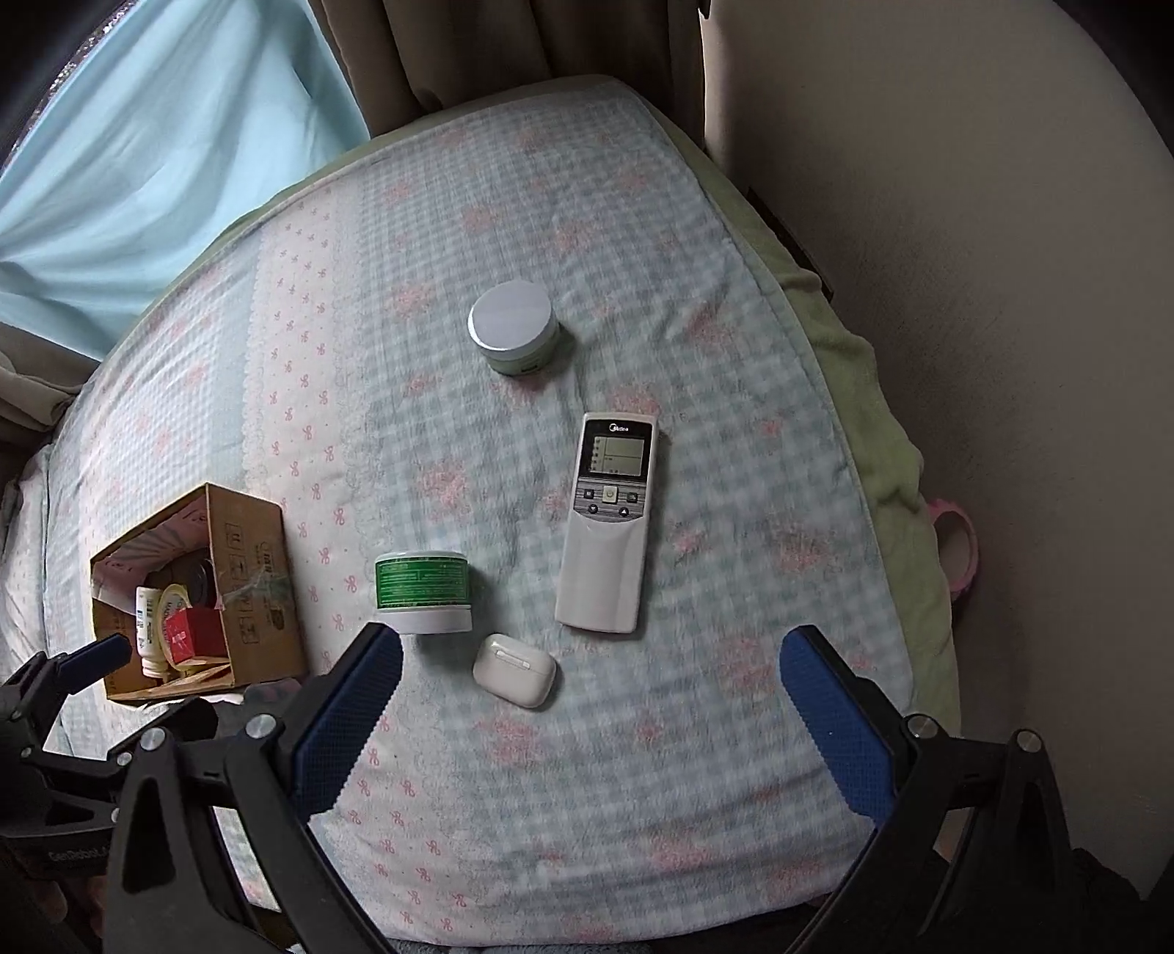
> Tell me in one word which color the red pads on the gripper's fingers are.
Blue
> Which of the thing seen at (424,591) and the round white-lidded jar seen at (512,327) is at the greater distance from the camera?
The round white-lidded jar.
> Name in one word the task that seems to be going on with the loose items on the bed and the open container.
Tidying
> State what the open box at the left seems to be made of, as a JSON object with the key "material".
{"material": "cardboard"}
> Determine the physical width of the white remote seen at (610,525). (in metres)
About 0.059m.
